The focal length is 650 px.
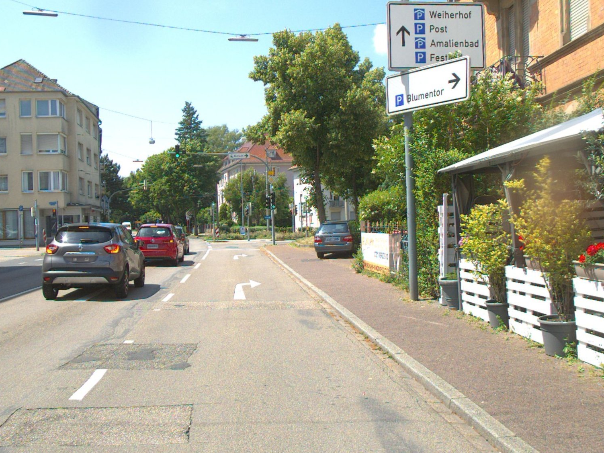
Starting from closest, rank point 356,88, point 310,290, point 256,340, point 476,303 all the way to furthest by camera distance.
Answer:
point 256,340, point 476,303, point 310,290, point 356,88

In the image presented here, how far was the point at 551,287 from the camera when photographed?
7207mm

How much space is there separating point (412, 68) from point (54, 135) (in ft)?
154

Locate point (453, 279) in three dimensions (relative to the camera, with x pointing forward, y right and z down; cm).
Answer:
(1076, 249, 83)

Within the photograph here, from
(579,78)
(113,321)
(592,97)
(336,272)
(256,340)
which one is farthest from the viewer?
(336,272)

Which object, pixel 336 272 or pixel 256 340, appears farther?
pixel 336 272

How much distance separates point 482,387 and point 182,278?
14.5m

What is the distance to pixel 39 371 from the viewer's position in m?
6.83

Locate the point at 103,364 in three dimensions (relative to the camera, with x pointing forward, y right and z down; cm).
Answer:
(719, -222, 148)

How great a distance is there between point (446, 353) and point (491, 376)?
48.9 inches

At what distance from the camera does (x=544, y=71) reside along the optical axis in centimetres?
1534

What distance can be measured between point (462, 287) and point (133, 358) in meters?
5.37

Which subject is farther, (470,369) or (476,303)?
(476,303)

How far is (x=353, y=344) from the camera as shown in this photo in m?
8.61

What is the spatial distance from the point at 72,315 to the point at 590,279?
334 inches

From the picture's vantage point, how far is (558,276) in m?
7.24

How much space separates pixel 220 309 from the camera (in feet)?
39.4

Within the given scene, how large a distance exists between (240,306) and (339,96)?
2513 cm

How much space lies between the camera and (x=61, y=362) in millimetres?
7340

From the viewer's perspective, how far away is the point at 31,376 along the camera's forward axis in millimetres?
6621

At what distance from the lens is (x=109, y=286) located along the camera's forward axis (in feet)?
45.1

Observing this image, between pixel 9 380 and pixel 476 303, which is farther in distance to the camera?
pixel 476 303

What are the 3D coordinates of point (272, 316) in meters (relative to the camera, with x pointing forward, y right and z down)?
(11.15, -0.50, 1.48)
